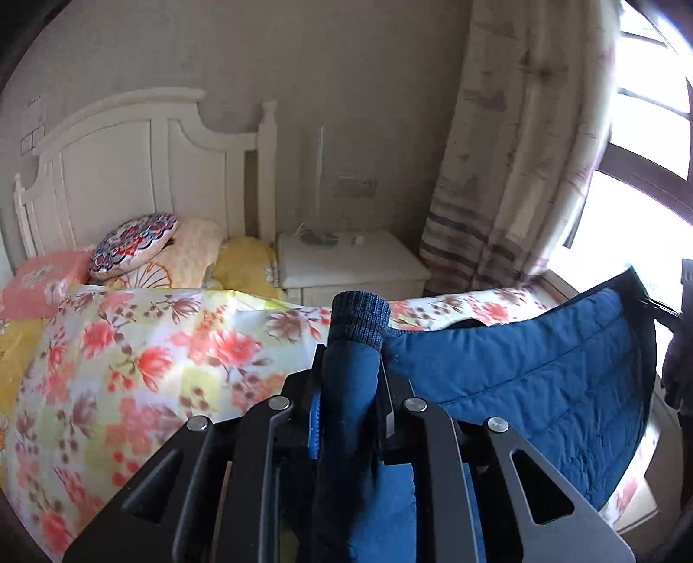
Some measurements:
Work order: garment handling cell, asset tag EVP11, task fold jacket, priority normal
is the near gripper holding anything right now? Yes, it has a blue quilted garment between its jaws, near a ribbed knit end.
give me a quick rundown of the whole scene It's a bedroom with a white-headboard bed, floral bedding and a few pillows, plus a white nightstand and a curtain by a bright window. A black gripper in the foreground has a blue quilted garment, which stretches over to another dark gripper-like device at the right edge.
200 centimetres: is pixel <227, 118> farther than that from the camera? no
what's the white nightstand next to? the bed
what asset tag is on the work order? The asset tag is EVP11.
